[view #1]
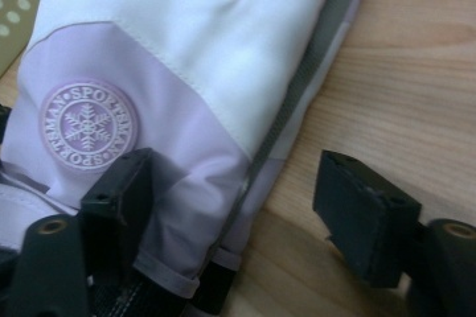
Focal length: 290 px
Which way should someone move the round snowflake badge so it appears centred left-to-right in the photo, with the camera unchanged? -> right
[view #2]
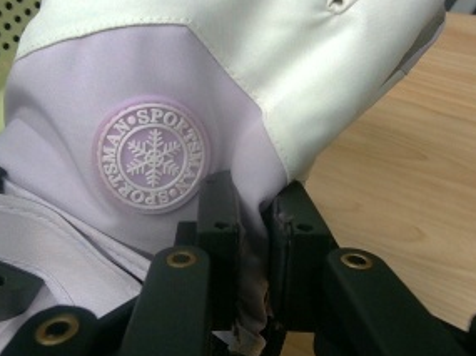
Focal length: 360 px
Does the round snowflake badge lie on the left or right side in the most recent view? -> left
